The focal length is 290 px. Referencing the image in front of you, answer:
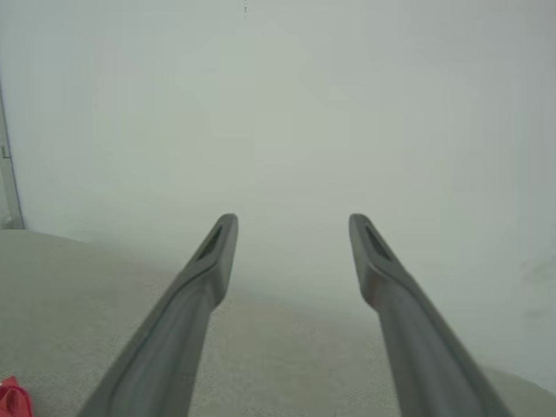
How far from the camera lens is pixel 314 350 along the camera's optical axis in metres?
0.39

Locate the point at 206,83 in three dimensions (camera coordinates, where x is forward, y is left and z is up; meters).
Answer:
(0.611, 0.154, 0.270)

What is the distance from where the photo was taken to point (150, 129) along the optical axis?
684 millimetres

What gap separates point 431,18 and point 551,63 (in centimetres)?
20.5

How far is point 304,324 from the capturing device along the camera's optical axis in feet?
1.45

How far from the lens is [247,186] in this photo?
63.3cm

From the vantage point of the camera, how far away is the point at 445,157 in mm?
497

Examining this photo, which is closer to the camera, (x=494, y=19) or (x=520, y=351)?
(x=494, y=19)

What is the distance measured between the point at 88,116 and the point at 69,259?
40.2cm

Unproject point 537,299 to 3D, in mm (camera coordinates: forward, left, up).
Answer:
(495, -485, -171)

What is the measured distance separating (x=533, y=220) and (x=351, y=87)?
1.326 ft

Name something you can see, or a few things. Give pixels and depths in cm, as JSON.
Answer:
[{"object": "garment", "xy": [0, 399], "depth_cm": 24.5}]

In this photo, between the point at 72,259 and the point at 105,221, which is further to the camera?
the point at 105,221

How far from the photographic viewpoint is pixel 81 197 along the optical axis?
0.81 metres

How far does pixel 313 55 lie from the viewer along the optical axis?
0.53 m

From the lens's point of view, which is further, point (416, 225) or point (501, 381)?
point (416, 225)

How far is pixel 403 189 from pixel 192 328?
535 mm

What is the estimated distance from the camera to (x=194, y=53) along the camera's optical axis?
1.982 ft
